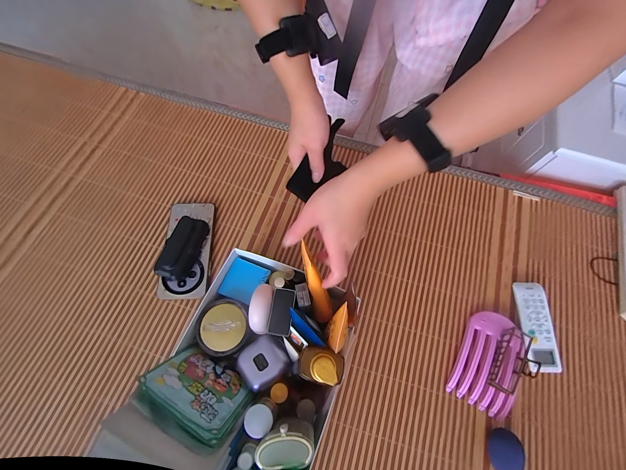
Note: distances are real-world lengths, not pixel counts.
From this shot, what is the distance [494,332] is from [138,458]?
480 millimetres

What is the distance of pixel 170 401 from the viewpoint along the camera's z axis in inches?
11.72

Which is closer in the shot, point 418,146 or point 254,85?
point 418,146

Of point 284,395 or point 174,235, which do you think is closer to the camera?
point 284,395

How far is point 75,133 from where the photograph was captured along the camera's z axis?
57.1 centimetres

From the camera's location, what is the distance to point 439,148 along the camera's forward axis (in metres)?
0.246

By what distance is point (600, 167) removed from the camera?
0.517m

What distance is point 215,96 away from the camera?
4.629ft

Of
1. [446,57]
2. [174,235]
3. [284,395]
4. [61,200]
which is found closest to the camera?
[284,395]

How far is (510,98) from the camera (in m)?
0.223

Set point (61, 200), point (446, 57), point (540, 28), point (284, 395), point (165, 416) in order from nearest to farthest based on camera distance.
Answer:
point (540, 28) < point (165, 416) < point (284, 395) < point (446, 57) < point (61, 200)

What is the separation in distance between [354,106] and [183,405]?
567 millimetres

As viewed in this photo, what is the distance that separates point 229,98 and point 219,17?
0.466m

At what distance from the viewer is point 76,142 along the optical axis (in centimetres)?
56.4

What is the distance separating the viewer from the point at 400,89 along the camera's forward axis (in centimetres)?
48.1

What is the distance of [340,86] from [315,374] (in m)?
0.447

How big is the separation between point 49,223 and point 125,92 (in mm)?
323

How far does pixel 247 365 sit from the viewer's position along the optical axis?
0.357 metres

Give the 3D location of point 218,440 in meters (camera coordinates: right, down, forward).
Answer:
(-0.099, 0.217, 0.288)

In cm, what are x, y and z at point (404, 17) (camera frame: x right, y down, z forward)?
(13.4, -31.6, 39.8)

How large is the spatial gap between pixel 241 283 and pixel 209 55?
1449 mm

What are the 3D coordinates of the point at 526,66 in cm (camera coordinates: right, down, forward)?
(16.4, -12.9, 21.0)
